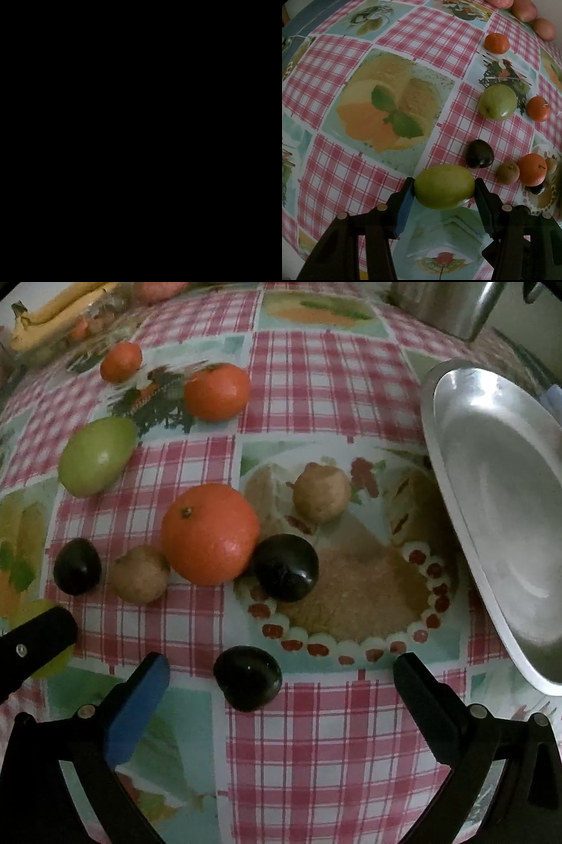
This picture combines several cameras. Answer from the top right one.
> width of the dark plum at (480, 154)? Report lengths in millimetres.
Roughly 29 mm.
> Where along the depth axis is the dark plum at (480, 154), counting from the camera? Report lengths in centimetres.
Roughly 12.5 cm.
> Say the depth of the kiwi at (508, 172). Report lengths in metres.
Roughly 0.131 m.
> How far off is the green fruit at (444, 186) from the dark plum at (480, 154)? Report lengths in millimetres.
Roughly 48 mm.
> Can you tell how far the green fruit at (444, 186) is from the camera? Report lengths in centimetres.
Roughly 9.7 cm.
